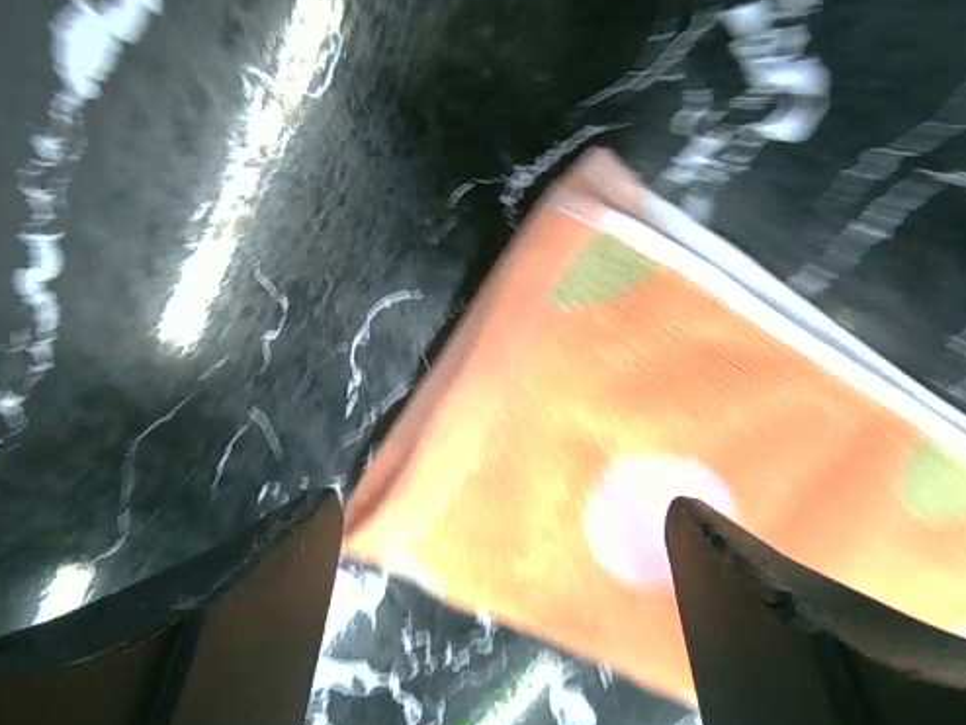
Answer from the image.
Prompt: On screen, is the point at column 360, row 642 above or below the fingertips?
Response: below

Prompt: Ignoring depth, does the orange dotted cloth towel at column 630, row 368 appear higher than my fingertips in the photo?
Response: yes

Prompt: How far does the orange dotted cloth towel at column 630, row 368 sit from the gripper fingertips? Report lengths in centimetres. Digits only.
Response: 6.4

